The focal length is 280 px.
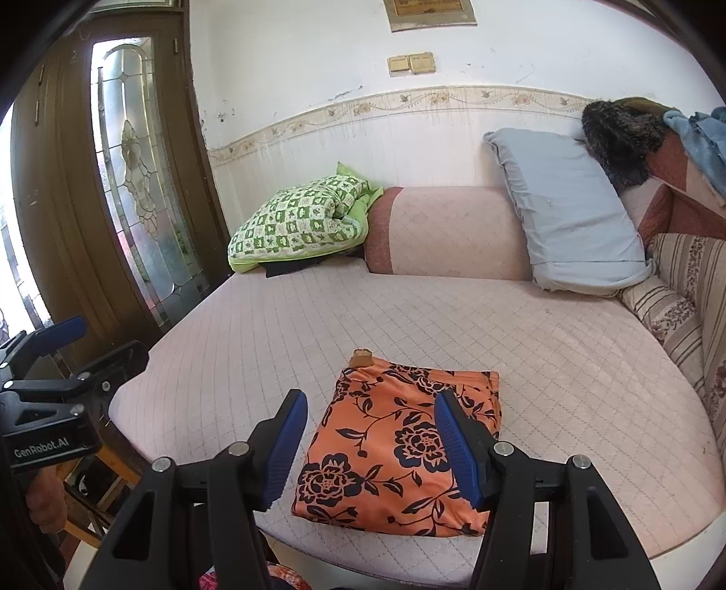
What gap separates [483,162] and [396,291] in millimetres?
601

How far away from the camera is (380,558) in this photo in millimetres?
238

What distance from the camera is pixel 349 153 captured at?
97.6 centimetres

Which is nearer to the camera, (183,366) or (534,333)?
(534,333)

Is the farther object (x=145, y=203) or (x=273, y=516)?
(x=145, y=203)

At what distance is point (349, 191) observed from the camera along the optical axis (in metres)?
0.835

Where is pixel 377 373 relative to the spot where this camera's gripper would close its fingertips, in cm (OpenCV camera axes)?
(1.4, 4.8, 30.2)

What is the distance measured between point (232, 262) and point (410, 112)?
33.36 inches

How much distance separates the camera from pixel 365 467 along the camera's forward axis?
0.948 ft

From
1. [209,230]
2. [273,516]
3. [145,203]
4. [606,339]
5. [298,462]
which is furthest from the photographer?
[209,230]

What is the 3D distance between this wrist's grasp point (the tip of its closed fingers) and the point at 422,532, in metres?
0.209

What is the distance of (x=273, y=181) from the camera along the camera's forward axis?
3.779ft

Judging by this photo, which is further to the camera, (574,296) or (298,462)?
(574,296)

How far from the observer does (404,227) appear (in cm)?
78.5

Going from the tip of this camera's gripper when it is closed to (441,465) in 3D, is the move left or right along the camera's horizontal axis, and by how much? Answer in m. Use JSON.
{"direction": "right", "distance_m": 0.080}

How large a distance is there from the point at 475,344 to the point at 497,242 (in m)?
0.347

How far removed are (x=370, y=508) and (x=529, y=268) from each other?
0.707 metres

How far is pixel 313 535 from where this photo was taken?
0.888 ft

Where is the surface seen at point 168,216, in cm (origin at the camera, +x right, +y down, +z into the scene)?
(-89.4, -46.0, 96.1)

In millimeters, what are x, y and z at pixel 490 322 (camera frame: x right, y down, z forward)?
(264, 8, 559)

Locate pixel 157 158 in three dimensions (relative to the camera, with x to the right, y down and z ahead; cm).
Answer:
(-93.1, -71.4, 81.8)

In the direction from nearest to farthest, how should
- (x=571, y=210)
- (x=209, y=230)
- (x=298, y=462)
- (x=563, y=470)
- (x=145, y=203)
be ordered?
1. (x=563, y=470)
2. (x=298, y=462)
3. (x=571, y=210)
4. (x=145, y=203)
5. (x=209, y=230)

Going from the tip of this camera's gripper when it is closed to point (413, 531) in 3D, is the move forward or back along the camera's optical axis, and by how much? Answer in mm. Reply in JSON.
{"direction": "forward", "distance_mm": 93}

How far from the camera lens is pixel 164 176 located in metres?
0.879

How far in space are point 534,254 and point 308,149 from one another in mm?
966

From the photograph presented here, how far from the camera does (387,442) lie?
311mm

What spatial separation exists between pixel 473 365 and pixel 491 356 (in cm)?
4.2
